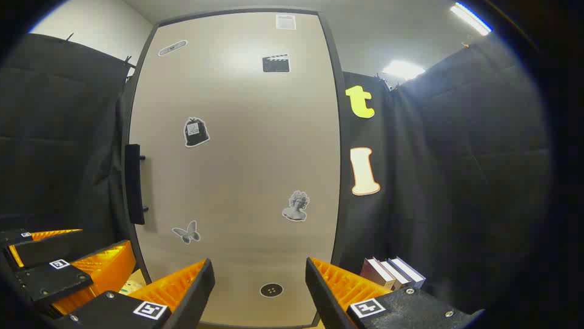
The depth at the surface at (215, 167) is 28.3 cm.
Measured from the camera, the closer of the surface at (119, 209) and the surface at (262, 81) is the surface at (262, 81).
Of the two, the surface at (381, 94) and the surface at (174, 226), the farther is the surface at (381, 94).
distance from the surface at (406, 261) to the surface at (119, 209) is roughly 152.1 cm
Comparing the surface at (339, 94) and the surface at (406, 261), the smaller distance from the camera belongs to the surface at (339, 94).
